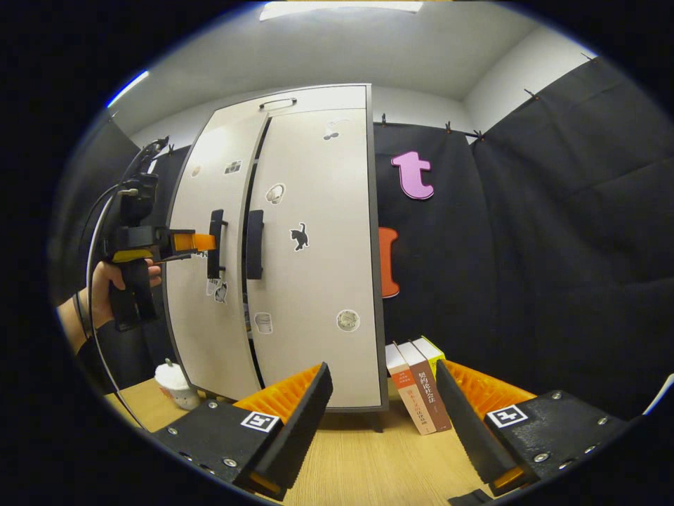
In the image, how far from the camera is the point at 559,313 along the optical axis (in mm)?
458

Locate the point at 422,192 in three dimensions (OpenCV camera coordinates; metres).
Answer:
(0.358, -0.298, 0.883)

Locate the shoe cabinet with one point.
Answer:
[321,98]

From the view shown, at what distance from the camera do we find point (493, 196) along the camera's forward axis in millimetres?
814

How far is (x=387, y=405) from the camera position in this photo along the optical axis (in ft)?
1.246

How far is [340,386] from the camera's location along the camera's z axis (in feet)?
1.281

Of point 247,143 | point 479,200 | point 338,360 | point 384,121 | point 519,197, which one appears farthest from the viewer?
point 384,121

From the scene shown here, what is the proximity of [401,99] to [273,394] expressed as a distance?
2.227 metres

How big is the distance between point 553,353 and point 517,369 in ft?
0.663

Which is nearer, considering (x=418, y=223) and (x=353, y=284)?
(x=353, y=284)

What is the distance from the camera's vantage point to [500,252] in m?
0.777

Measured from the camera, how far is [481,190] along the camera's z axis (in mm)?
851

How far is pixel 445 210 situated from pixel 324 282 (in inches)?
28.14

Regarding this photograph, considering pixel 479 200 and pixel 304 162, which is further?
pixel 479 200

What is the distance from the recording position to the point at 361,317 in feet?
1.324

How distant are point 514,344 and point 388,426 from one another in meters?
0.653

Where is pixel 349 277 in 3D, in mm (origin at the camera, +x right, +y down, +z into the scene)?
(22, 51, 412)

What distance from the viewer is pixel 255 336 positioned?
413 mm
